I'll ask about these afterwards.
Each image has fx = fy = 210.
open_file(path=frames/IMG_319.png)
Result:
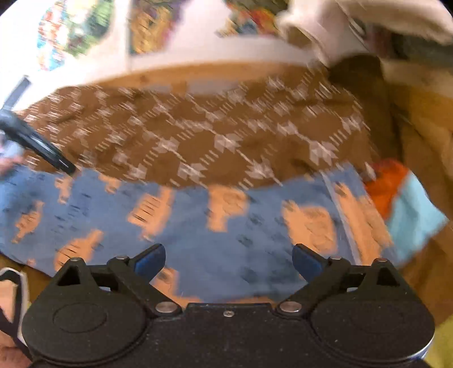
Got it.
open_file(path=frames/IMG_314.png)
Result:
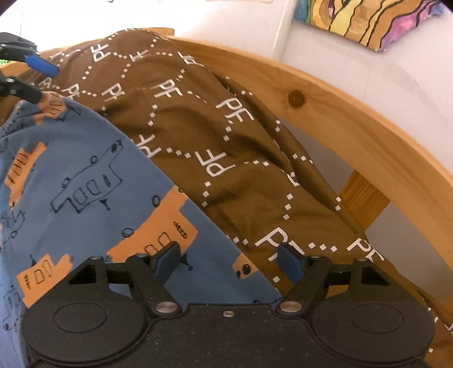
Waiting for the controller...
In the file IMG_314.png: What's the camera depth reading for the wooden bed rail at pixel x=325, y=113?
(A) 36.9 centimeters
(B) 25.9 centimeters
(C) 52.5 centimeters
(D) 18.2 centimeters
D
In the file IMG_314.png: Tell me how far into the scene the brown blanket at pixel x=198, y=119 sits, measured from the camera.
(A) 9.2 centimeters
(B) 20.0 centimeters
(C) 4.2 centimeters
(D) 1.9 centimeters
B
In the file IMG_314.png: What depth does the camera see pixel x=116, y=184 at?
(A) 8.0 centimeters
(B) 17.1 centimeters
B
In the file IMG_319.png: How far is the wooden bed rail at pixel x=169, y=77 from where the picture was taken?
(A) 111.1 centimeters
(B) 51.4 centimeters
B
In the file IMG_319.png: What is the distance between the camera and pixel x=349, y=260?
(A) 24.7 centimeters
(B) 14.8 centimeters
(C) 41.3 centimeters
B
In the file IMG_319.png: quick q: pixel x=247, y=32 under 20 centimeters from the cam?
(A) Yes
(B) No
B
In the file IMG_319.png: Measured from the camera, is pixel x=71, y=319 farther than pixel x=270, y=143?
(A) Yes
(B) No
B
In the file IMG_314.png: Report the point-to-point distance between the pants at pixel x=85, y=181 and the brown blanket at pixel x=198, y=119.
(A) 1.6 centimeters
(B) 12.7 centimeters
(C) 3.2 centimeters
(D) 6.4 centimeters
B
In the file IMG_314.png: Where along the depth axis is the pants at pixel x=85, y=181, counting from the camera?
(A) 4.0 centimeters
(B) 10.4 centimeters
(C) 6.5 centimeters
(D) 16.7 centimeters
D
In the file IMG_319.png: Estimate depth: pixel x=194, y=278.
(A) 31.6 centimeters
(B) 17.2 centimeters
B
